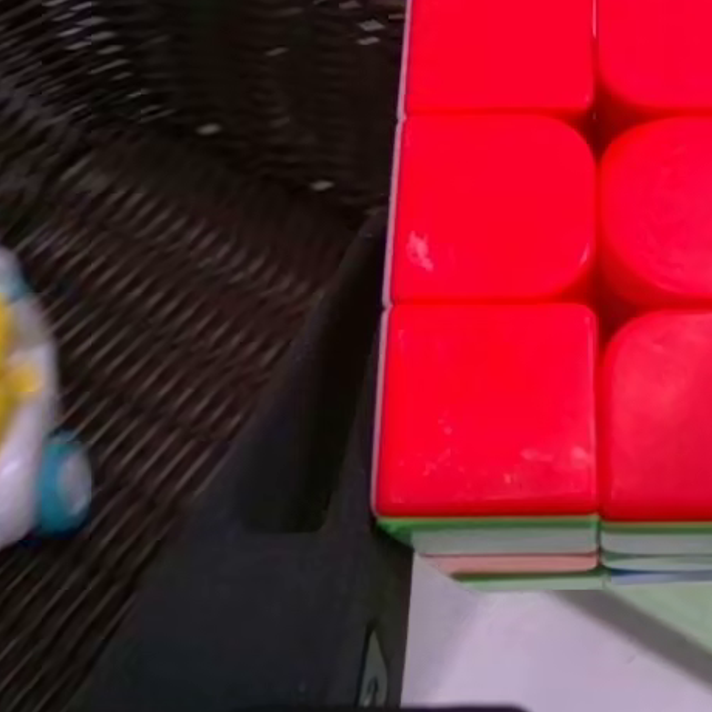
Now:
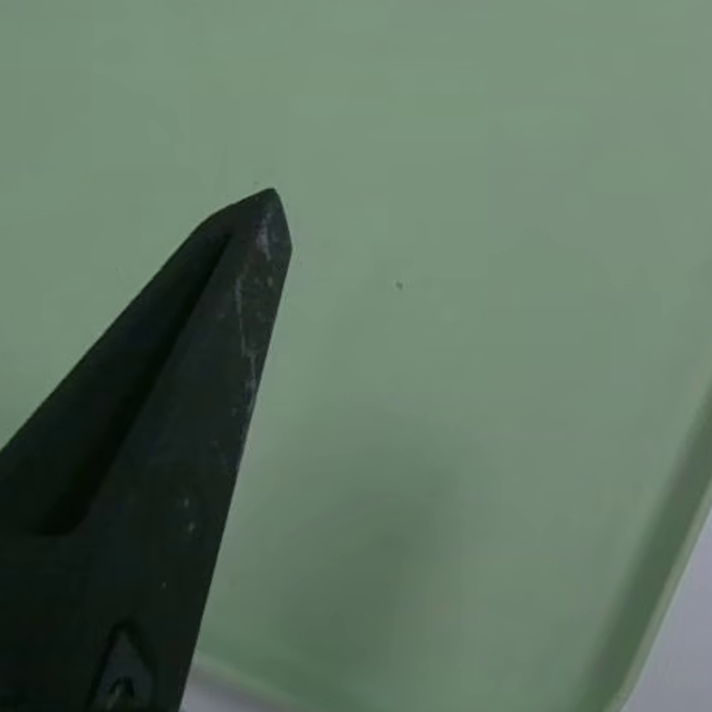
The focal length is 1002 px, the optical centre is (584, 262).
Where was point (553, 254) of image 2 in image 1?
out of view
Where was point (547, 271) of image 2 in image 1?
out of view
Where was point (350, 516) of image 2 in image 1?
out of view
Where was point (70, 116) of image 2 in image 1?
out of view
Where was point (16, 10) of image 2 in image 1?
out of view
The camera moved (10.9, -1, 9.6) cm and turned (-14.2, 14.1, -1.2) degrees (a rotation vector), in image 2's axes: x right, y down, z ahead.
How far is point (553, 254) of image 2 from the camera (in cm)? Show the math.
In image 1: out of view, so can't triangulate
Depth by eye ≈ 24.6 cm
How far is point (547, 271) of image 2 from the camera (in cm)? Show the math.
In image 1: out of view, so can't triangulate
Depth by eye ≈ 24.5 cm
